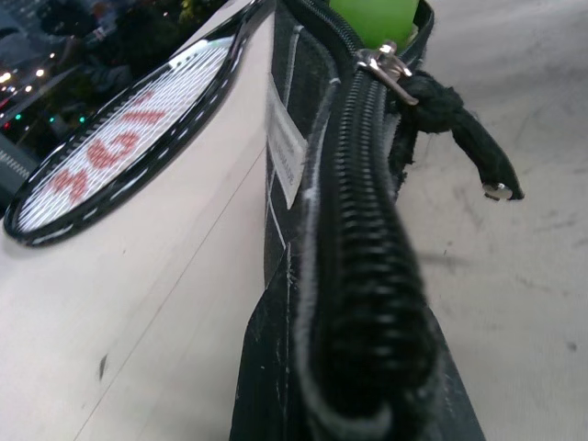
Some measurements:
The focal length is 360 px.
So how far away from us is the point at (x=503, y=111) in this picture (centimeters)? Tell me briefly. Somewhere near 20 centimetres.
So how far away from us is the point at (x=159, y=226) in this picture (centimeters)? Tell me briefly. Somewhere near 28 centimetres.
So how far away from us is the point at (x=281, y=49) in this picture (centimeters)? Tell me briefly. Somewhere near 14 centimetres.
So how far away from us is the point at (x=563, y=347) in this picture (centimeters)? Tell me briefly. Somewhere near 11 centimetres.
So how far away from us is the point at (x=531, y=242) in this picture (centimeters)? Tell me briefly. Somewhere near 14 centimetres.
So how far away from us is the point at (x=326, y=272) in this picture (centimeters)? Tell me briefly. Somewhere near 7 centimetres.
